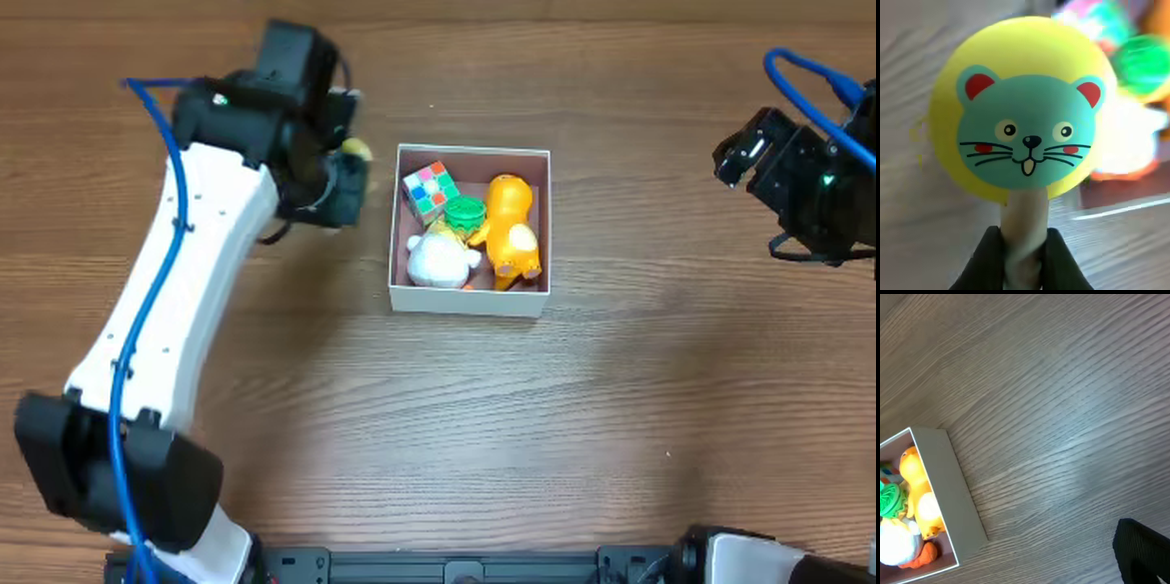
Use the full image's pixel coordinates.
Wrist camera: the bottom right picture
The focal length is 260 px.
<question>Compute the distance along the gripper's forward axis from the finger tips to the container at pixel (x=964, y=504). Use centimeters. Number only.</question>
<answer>24.3</answer>
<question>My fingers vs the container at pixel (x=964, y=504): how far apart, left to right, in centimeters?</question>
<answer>left by 3.4</answer>
